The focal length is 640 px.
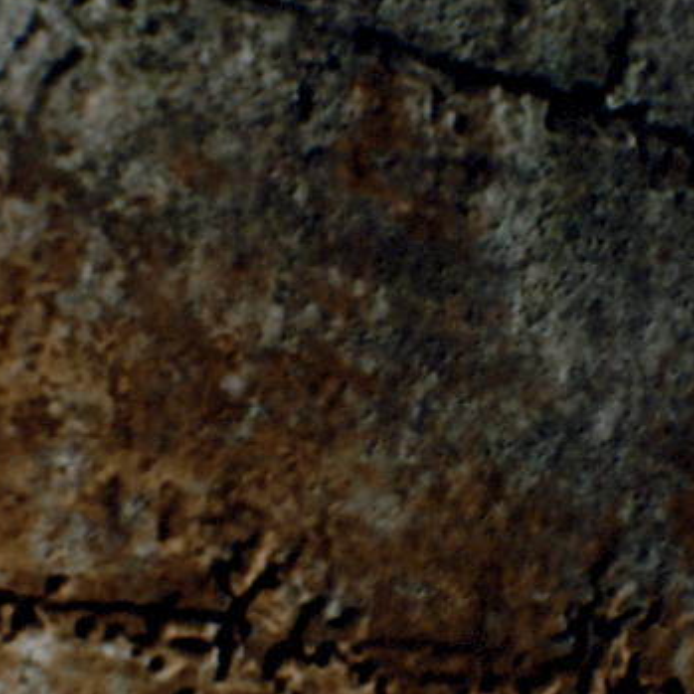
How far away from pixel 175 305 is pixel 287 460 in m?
0.10

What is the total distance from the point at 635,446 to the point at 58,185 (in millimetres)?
352

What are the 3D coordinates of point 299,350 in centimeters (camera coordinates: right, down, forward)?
(-2, 0, 36)

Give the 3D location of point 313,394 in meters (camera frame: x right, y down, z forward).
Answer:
(-0.02, 0.03, 0.36)

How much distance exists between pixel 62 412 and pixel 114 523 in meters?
0.06

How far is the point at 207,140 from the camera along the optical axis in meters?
0.36

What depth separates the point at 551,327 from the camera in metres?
0.37

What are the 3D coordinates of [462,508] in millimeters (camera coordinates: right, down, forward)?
(70, 97, 366)

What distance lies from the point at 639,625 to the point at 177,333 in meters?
0.33

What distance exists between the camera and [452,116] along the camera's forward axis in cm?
37

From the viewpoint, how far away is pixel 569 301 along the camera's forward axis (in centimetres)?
37

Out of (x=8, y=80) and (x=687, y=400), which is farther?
(x=687, y=400)

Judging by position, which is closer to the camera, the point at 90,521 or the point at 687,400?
the point at 90,521

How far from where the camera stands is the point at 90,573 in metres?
0.35

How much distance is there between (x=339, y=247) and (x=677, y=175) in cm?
21

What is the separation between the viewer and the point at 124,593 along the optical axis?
353 mm

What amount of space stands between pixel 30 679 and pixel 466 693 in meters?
0.25

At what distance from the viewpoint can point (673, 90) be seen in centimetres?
38

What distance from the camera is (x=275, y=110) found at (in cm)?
36

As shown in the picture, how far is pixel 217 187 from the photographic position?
1.18 ft
